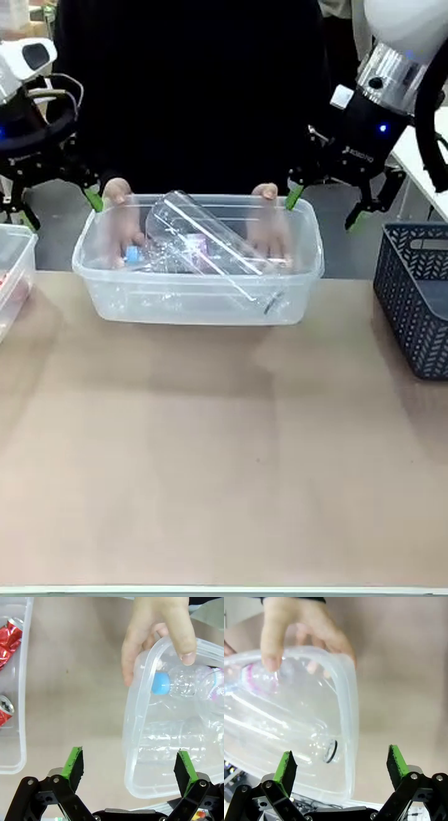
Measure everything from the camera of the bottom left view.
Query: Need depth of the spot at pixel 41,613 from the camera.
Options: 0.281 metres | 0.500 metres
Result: 0.281 metres
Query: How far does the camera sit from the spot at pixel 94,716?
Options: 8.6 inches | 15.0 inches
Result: 15.0 inches
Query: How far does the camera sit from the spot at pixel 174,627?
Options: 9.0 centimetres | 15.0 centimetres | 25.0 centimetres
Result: 15.0 centimetres
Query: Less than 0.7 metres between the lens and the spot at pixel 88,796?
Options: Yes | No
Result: Yes
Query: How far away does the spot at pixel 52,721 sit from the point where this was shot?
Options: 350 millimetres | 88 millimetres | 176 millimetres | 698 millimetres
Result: 350 millimetres
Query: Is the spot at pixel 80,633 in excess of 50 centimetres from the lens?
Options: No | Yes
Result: No
